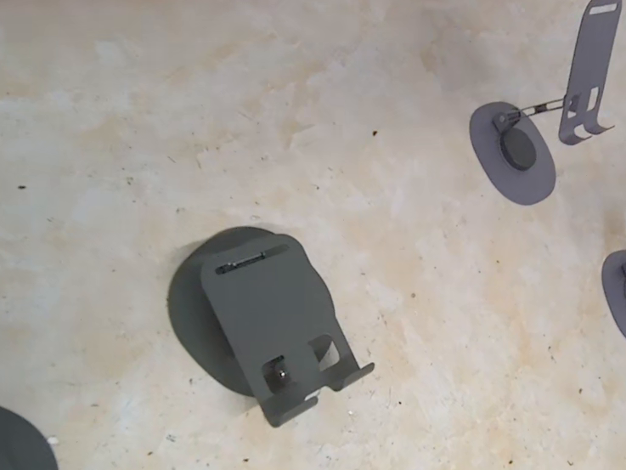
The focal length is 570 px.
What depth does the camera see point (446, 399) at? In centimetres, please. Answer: The camera sees point (446, 399) at a depth of 32.8 cm.
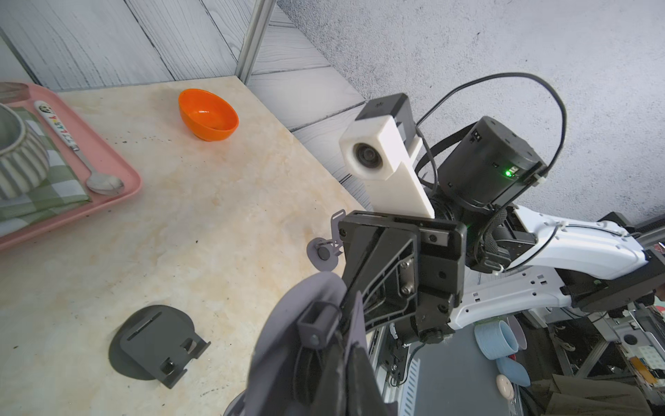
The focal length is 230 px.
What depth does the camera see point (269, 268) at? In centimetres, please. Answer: The camera sees point (269, 268) at a depth of 45.6 cm.
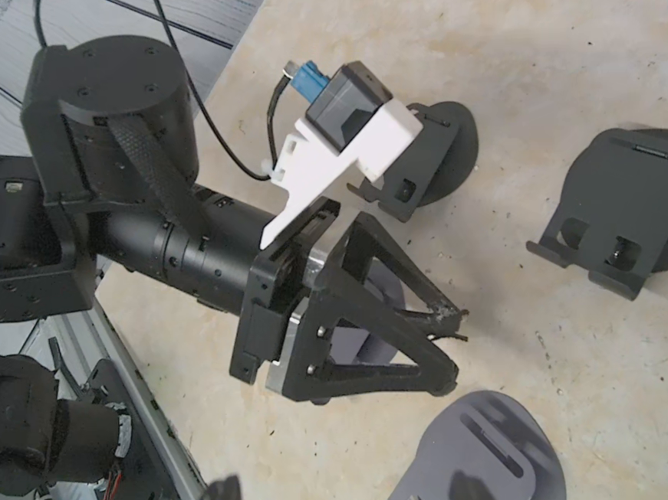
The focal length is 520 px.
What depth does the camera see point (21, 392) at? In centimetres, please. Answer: The camera sees point (21, 392) at a depth of 41.7 cm.
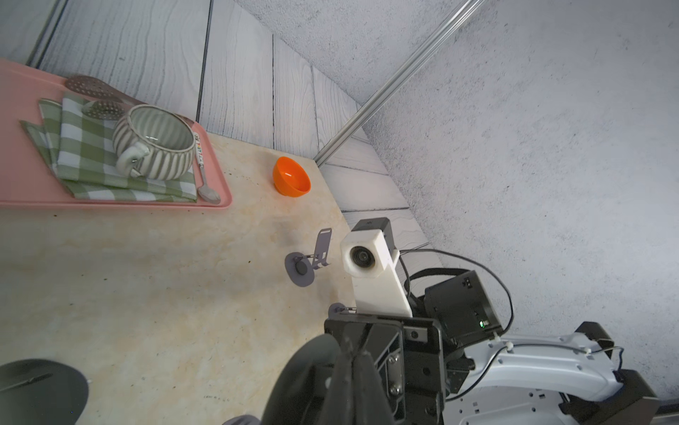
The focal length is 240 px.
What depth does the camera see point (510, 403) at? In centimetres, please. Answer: The camera sees point (510, 403) at a depth of 37.7 cm.
